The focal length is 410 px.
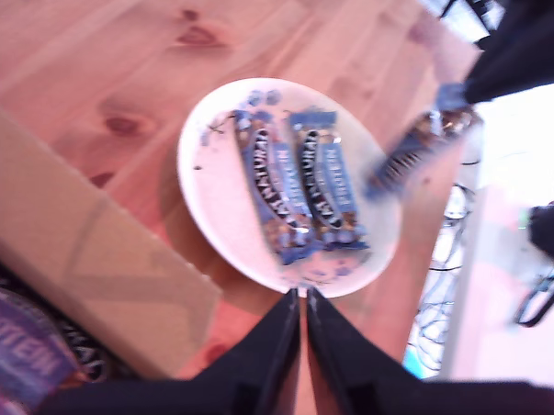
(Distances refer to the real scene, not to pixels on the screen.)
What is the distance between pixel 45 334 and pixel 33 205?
0.068 m

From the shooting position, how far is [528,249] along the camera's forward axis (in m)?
0.467

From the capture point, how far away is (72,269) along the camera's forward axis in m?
0.181

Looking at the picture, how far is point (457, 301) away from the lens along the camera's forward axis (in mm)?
397

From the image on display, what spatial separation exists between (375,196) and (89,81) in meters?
0.256

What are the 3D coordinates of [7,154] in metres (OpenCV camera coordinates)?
(-0.111, -0.022, 0.176)

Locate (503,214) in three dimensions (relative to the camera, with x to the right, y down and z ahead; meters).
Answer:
(0.261, 0.008, 0.473)

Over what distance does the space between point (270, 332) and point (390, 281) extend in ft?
0.971

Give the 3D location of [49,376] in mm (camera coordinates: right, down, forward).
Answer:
(-104, 78, 193)

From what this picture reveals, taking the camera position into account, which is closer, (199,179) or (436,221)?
(199,179)

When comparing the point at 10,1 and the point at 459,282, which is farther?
the point at 459,282

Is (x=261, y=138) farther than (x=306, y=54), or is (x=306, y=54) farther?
(x=306, y=54)

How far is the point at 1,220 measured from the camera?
0.180 m

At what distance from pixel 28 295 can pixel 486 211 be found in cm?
44.0

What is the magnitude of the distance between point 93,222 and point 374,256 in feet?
0.759

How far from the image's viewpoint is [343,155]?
36.7 cm

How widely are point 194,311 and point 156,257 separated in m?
0.028

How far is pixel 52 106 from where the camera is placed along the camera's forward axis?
31.1cm

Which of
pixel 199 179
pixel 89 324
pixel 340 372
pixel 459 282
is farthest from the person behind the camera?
pixel 459 282

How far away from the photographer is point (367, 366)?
83 mm

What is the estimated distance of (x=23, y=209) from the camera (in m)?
0.178

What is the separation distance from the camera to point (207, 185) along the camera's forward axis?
322 mm

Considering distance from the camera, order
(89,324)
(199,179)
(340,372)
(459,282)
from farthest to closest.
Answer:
(459,282) → (199,179) → (89,324) → (340,372)
